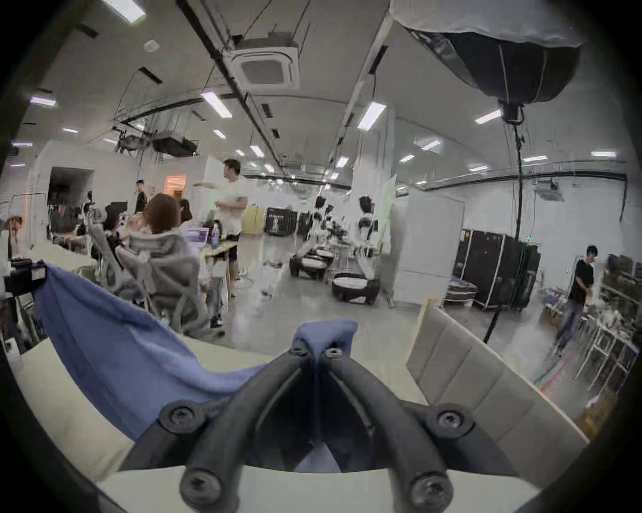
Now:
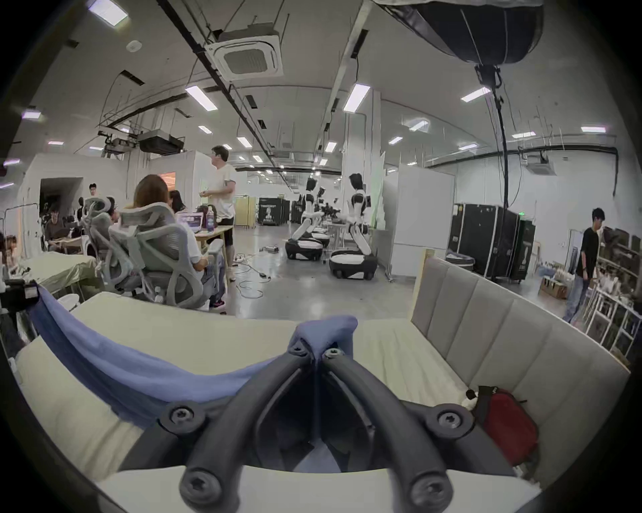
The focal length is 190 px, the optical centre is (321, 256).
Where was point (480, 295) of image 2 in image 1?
[474, 359]
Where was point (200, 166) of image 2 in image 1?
[212, 171]
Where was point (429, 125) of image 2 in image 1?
[442, 145]
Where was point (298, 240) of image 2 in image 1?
[302, 258]
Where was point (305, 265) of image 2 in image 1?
[308, 284]
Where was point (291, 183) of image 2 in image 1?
[300, 194]
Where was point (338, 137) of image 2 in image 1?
[350, 153]
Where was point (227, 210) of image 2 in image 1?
[234, 225]
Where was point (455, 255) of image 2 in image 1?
[458, 283]
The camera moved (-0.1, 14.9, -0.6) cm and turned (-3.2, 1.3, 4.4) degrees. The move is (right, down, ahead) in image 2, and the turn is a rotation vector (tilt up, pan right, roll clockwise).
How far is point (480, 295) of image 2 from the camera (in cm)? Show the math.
In image 1: (474, 359)
Lens distortion: too large to triangulate
Depth by eye ~ 45.7 cm
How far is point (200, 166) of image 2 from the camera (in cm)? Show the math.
In image 1: (212, 171)
Lens distortion: too large to triangulate
Depth by eye ~ 527.5 cm
